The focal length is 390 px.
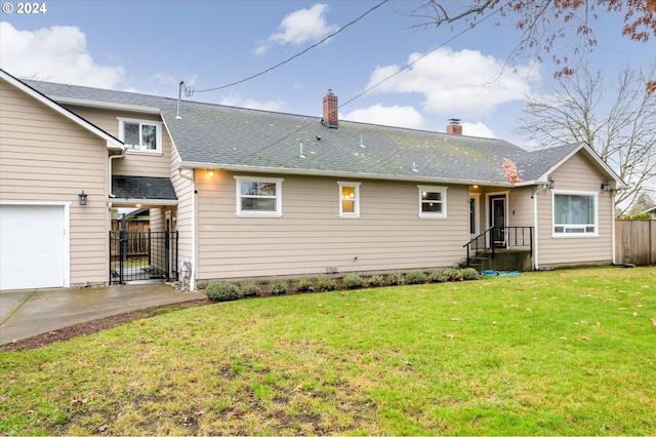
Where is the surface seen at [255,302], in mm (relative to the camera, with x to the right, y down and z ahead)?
(-1551, 1792, 8438)

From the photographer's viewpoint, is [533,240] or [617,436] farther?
[533,240]

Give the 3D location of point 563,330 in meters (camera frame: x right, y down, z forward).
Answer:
(3.50, 1.67, 5.85)

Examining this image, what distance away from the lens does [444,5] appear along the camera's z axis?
19.5ft

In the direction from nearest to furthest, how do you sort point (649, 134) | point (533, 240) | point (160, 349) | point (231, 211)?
point (160, 349) < point (231, 211) < point (533, 240) < point (649, 134)

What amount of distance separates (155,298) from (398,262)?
7.35 metres

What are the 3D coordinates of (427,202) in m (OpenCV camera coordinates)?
(3.43, -0.55, 13.51)

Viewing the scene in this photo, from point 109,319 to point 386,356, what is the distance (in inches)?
202

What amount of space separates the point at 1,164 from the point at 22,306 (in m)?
4.12

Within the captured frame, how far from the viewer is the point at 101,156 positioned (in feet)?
36.1

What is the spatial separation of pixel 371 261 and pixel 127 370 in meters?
8.87

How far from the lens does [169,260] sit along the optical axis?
507 inches

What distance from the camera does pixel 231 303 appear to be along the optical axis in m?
8.38

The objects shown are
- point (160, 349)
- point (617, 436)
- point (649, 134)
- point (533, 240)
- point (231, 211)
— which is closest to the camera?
point (617, 436)

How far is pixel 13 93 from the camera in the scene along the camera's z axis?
10.2 metres

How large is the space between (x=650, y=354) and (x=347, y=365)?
12.1ft

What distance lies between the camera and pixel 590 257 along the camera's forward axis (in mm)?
15453

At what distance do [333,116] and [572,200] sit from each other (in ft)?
32.4

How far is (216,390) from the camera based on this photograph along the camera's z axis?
390 centimetres

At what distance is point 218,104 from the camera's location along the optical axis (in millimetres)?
15531

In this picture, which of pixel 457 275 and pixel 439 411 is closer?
pixel 439 411

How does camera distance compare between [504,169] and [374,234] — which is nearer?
[374,234]

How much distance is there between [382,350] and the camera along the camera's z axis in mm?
5020
